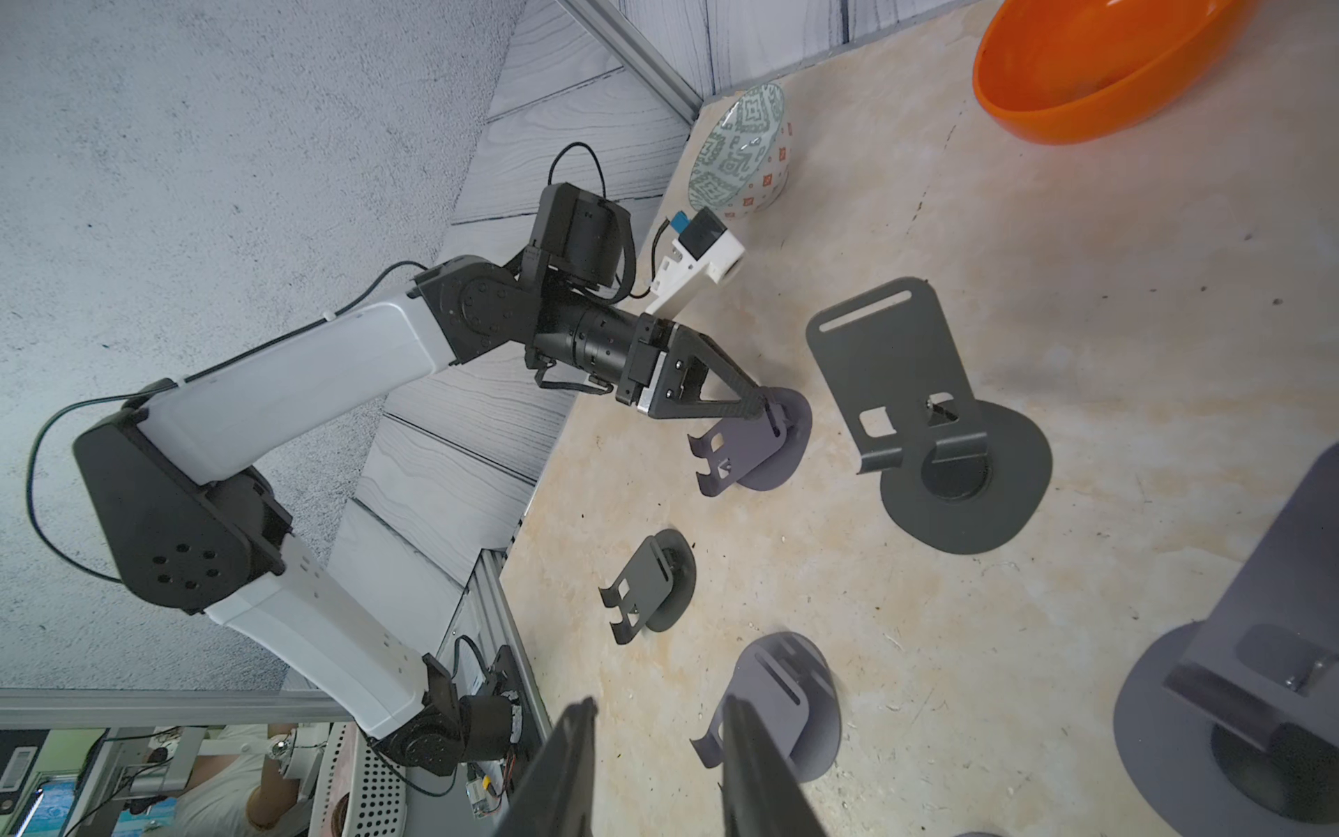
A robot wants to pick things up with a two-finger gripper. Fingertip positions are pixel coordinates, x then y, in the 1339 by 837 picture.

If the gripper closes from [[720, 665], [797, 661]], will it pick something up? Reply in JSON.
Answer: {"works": false, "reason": "finger_hits_object"}

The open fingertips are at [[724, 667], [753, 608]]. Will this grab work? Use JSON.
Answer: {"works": false, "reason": "misses"}

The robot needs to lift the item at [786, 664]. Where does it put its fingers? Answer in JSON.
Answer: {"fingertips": [[766, 725], [799, 640]]}

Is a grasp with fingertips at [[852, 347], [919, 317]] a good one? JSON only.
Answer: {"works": false, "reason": "too_narrow"}

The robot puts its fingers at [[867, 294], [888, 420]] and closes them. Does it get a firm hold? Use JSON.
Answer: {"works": true}

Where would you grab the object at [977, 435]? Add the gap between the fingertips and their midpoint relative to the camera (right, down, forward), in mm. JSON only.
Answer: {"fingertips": [[808, 386], [995, 331]], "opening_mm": 84, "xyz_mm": [108, -36, 220]}

